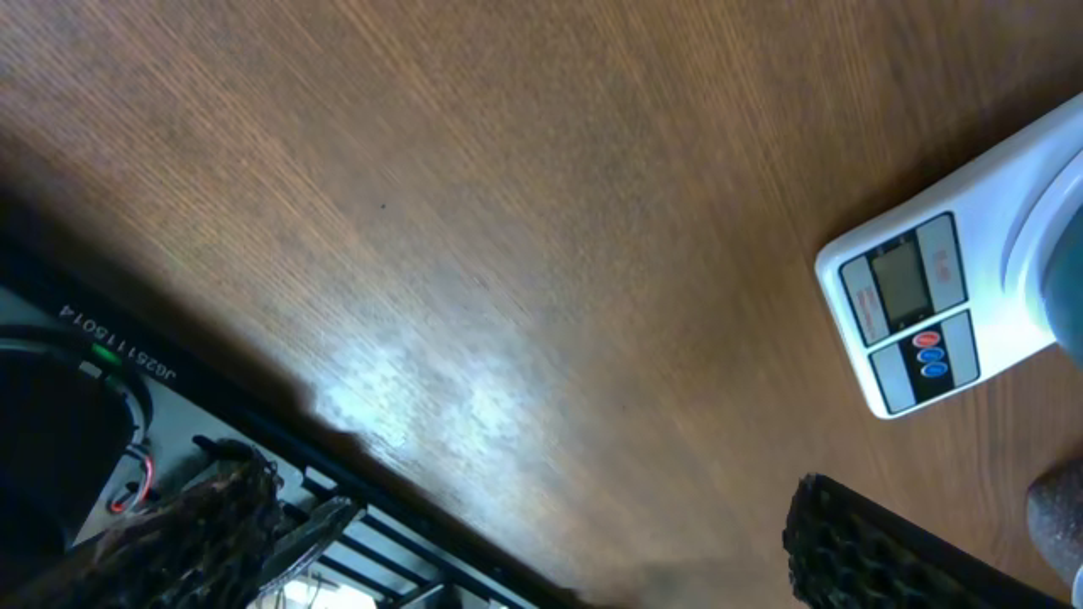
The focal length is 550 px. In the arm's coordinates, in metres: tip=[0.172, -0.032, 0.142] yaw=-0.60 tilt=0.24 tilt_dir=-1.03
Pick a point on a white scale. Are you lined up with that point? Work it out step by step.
White scale: pixel (931, 273)
Spot straight below the gripper: (456, 187)
Error right in the picture ≈ 0.235 m
Error up in the picture ≈ -0.053 m
Picture right, in the arm's axes = (cos(yaw), sin(yaw)) = (cos(-0.60), sin(-0.60)) = (0.825, -0.565)
Picture up, in the arm's axes = (-sin(yaw), cos(yaw)) = (0.565, 0.825)
Move = error right · picture right + error up · picture up = 0.235 · (0.825, -0.565) + (-0.053) · (0.565, 0.825) = (0.164, -0.176) m
Goal = tip + move = (0.172, -0.032) + (0.164, -0.176) = (0.336, -0.208) m
Distance to move = √(0.164² + (-0.176)²) = 0.241 m
Lined up (within 0.02 m)? 0.241 ≥ 0.02, so no
